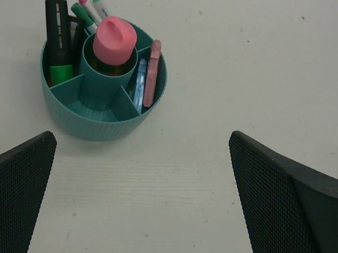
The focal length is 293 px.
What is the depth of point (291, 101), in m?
0.534
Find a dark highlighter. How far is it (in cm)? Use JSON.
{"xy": [61, 32], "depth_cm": 32.5}
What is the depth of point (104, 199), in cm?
36.7
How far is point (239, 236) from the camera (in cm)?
39.7
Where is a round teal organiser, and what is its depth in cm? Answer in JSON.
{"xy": [99, 124], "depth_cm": 30.9}
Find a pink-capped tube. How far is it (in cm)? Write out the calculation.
Location: (114, 42)
Opposite edges: (105, 63), (123, 19)
Span in the image = √((123 - 105)² + (63 - 19)²) = 48 px
Real span ≈ 4.8 cm
Depth = focal length · real span / span in the image = 293 · 4.8 / 48 = 29.3 cm
